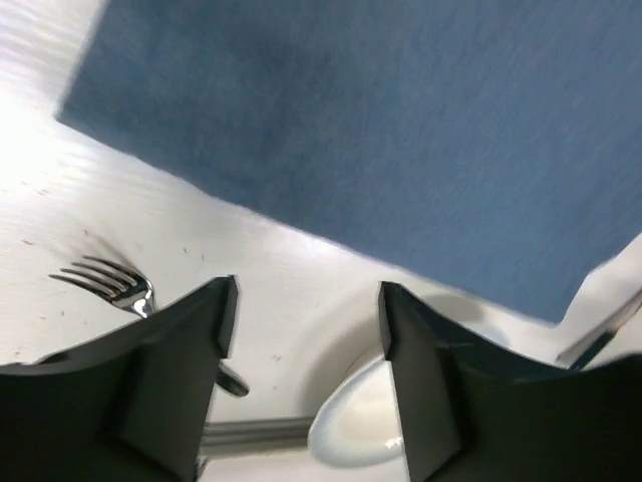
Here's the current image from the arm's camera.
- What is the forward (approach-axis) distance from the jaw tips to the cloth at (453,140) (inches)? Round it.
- around 5 in
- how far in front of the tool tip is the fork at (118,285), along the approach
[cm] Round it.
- around 4 cm
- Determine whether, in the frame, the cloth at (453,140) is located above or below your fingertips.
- above
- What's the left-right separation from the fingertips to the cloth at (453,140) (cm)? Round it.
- 9 cm right
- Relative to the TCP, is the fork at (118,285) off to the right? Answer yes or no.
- no
